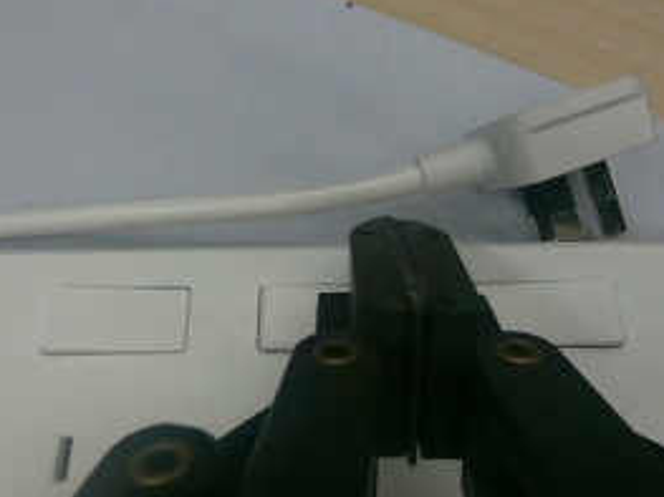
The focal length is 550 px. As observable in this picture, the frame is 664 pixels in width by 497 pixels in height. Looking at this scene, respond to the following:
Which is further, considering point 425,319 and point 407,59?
point 407,59

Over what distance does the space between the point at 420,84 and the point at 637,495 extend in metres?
0.14

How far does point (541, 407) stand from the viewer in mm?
61

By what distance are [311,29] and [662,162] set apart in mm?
112

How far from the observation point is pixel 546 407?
2.38 inches

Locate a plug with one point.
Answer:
(569, 140)

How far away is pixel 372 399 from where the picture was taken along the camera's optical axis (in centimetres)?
6.4

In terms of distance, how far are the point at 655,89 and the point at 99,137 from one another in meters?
0.19

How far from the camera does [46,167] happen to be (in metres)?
0.16

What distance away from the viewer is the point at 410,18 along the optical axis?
0.20 meters

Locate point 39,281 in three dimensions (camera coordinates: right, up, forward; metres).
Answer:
(-0.063, -0.007, 0.119)

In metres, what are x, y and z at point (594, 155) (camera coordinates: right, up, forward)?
(0.057, 0.020, 0.118)

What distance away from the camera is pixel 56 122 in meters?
0.16

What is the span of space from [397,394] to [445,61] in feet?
0.40

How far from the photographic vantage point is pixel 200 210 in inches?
5.20

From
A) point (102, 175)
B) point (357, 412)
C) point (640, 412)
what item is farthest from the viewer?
point (102, 175)

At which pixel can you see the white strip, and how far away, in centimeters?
(188,372), 11.1 centimeters

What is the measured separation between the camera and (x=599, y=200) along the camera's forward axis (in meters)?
0.13

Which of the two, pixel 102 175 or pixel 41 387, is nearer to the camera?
pixel 41 387
